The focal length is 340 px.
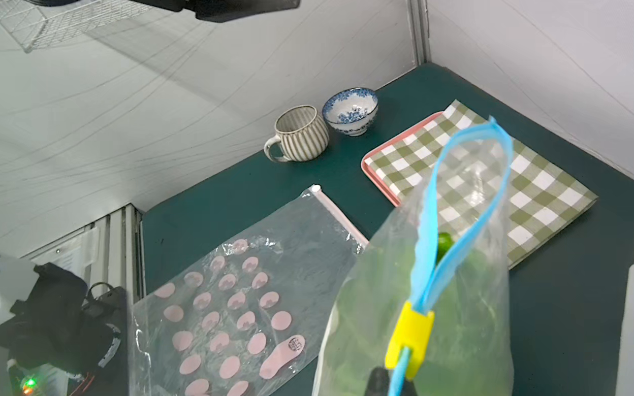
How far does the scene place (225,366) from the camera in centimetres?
48.0

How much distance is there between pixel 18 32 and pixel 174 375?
0.520 meters

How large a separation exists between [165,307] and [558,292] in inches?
22.21

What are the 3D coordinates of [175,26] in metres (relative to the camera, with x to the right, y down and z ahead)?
(-0.237, -0.279, 0.650)

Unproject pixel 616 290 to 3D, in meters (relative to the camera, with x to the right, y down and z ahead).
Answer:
(0.373, 0.108, 0.364)

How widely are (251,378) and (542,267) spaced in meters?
0.404

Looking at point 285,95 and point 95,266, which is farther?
point 285,95

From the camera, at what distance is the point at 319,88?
79.2cm

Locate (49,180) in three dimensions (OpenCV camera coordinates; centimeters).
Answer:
(-47.3, -3.1, 72.8)

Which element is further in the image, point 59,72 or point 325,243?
point 59,72

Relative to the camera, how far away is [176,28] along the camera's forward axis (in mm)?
652

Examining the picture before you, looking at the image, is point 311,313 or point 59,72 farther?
point 59,72

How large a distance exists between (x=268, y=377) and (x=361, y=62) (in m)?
0.634

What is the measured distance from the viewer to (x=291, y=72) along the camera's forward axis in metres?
0.754

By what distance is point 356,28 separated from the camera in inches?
29.48

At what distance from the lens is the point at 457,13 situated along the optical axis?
0.669 metres

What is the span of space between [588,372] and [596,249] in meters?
0.163

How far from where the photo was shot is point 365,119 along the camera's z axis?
0.675 m

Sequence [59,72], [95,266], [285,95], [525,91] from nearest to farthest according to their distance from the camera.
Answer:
[525,91] → [59,72] → [95,266] → [285,95]

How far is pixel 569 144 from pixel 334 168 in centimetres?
43.6

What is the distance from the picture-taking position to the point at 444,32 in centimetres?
73.8

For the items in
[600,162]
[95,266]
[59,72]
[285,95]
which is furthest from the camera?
[285,95]

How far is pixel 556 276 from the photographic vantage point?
15.79 inches
